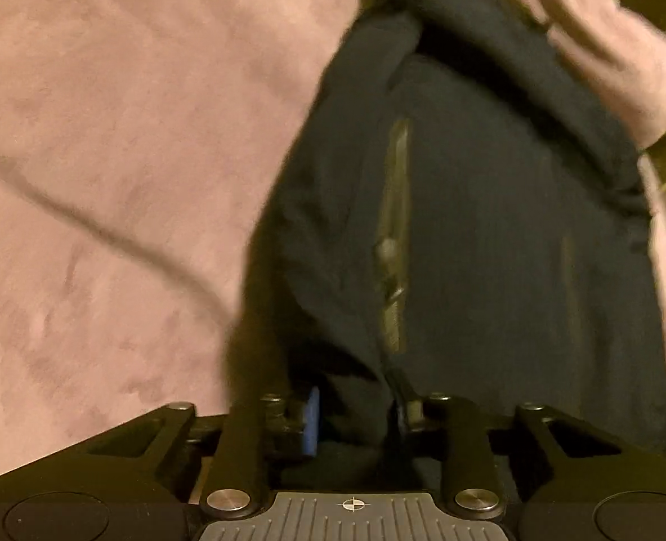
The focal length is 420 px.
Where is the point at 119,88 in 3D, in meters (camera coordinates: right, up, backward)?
(-0.103, 0.087, -0.170)

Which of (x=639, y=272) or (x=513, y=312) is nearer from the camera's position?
(x=513, y=312)

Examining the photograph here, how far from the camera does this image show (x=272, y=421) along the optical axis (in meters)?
0.095

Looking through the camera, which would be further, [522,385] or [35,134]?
[522,385]

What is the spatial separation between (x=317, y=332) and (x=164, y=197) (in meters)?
0.091

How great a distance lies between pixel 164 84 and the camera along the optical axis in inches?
7.28

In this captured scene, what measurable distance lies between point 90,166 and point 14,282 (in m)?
0.057

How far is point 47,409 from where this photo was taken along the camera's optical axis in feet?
0.422

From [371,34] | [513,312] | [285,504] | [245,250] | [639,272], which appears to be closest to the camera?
[285,504]

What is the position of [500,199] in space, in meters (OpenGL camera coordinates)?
(0.114, 0.049, -0.270)

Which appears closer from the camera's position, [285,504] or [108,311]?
[285,504]

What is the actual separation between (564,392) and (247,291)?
0.204 m

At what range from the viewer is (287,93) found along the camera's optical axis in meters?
0.229

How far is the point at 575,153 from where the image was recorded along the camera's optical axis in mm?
411

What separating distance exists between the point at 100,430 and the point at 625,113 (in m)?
0.963

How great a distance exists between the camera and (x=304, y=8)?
0.282 m

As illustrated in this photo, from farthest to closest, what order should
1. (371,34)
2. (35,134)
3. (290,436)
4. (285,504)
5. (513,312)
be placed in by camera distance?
(371,34)
(513,312)
(35,134)
(290,436)
(285,504)

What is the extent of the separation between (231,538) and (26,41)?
0.753 ft

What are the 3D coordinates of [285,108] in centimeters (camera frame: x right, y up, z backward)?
(-2.7, 9.0, -22.3)

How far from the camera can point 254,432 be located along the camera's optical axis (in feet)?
0.274

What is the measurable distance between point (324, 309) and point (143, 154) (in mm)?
106

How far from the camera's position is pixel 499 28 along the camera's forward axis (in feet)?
1.148

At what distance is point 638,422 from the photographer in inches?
10.94
